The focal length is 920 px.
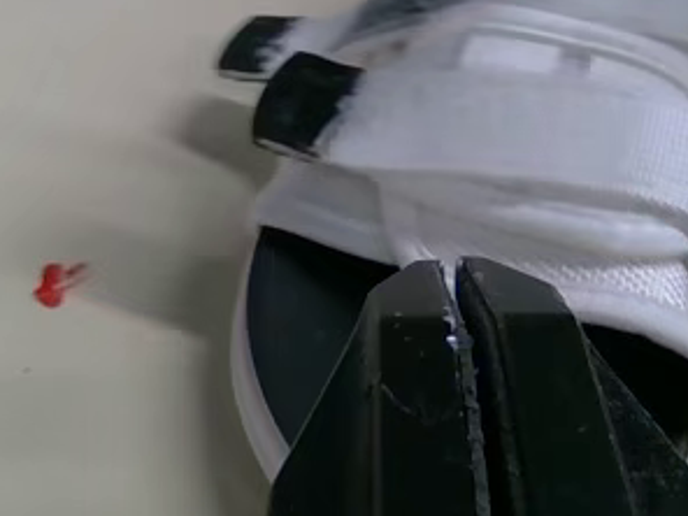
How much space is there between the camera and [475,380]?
0.235ft

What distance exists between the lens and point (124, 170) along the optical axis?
9.42 inches

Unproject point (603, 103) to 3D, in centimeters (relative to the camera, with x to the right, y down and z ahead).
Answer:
(4.7, -2.8, 16.3)

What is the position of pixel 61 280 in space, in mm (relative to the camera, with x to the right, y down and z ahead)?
(-65, 5, 213)

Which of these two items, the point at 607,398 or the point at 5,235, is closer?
the point at 607,398

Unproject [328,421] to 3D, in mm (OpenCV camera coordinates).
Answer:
(-1, 13, 72)

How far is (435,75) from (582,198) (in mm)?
40

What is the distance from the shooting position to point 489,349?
0.073 metres

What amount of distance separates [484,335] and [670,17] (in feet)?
0.418

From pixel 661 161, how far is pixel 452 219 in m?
0.039

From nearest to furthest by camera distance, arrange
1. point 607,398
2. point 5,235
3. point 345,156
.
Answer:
point 607,398, point 345,156, point 5,235

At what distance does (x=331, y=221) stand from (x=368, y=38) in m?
0.044

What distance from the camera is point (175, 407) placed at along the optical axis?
0.628ft

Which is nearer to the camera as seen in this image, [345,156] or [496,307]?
[496,307]

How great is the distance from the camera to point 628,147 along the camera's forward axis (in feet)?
0.522

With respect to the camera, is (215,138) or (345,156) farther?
(215,138)

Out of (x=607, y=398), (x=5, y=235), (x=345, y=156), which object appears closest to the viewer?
(x=607, y=398)

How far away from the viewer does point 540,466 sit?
6.3 cm

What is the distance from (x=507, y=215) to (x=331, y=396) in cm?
9.5

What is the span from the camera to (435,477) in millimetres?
63

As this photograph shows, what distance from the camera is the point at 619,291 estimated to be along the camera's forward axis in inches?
6.15

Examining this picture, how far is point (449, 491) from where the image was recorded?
62 mm
